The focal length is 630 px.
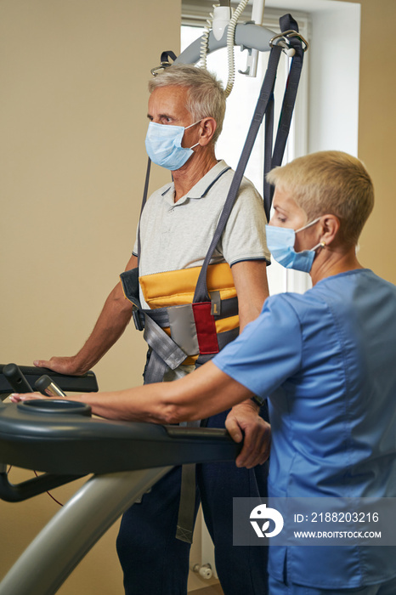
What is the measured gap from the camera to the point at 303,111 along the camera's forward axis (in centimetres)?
326

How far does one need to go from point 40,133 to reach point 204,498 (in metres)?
1.51

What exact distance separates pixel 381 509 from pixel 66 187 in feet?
5.69

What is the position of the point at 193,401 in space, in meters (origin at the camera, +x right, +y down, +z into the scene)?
(-0.01, 0.18, 1.09)

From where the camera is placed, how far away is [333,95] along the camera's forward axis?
310 cm

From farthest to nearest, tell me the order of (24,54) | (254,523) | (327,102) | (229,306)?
(327,102), (24,54), (229,306), (254,523)

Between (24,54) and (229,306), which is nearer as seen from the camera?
(229,306)

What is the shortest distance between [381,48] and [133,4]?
1254 mm

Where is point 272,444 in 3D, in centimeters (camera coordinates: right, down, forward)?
(14, 28, 120)

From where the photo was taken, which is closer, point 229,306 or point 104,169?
point 229,306

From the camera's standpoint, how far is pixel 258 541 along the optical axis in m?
1.45

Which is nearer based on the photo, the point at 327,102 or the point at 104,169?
the point at 104,169

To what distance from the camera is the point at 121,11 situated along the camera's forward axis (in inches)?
96.2

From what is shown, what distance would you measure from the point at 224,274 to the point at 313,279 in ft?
1.24

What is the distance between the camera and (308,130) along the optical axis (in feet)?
10.7

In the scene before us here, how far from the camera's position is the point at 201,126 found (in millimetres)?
1649

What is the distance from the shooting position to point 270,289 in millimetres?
3271

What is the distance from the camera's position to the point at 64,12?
2.37 meters

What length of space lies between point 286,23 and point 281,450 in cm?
104

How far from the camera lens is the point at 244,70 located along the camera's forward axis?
182cm

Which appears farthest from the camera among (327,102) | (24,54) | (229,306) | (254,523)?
(327,102)

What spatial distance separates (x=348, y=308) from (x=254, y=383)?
204 mm

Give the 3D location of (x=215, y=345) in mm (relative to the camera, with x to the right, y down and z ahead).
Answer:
(43, 118, 1547)
